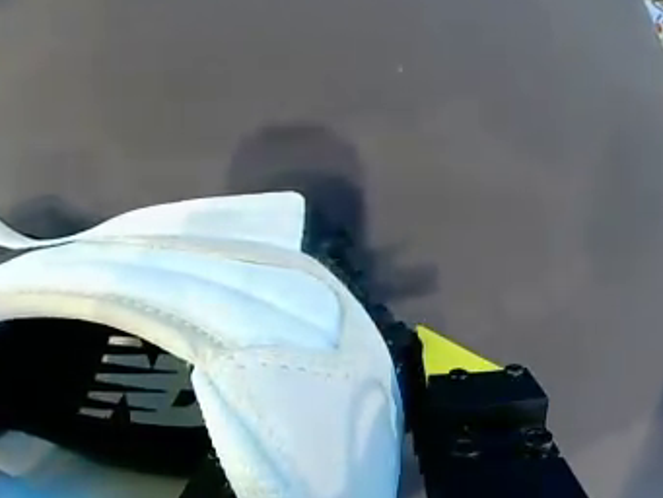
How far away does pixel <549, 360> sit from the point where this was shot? 23.1 cm
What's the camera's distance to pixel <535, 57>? 22.2 cm
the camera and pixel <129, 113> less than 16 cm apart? nope
